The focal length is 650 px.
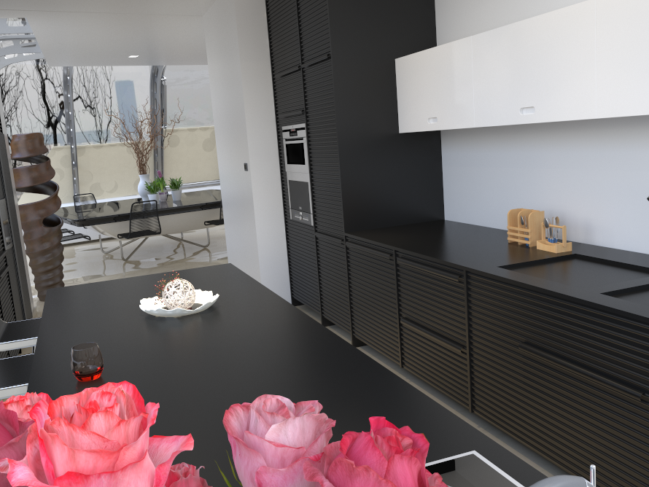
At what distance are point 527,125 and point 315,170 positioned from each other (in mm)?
1703

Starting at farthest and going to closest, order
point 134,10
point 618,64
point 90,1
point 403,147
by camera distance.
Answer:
point 134,10 → point 90,1 → point 403,147 → point 618,64

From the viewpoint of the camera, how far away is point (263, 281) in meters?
5.91

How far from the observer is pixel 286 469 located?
0.99 ft

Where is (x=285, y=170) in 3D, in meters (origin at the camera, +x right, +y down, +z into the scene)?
(-0.35, -0.64, 5.73)

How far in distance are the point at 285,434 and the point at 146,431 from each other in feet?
0.27

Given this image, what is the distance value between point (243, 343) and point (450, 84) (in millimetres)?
2402

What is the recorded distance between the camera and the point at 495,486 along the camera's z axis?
1.24 metres

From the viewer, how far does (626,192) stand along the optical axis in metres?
3.25

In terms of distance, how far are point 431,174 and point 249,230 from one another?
2021 millimetres

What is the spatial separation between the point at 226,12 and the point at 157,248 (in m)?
5.24

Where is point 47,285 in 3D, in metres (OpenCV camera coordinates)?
(-3.03, 0.46, 6.98)

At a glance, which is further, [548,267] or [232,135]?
[232,135]

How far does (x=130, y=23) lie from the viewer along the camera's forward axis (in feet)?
22.7

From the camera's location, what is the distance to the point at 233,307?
108 inches

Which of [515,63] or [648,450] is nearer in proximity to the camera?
[648,450]

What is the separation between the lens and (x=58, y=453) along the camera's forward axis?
0.22 metres

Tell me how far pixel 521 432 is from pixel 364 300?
1661 mm

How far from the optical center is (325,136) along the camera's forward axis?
472cm

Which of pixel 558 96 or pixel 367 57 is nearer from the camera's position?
pixel 558 96

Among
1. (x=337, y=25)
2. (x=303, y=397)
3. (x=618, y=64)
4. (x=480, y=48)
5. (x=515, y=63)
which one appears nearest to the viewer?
(x=303, y=397)

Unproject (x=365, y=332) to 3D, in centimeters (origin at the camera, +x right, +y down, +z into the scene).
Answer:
(29, 62, 449)

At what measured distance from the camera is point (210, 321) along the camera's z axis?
8.37 feet
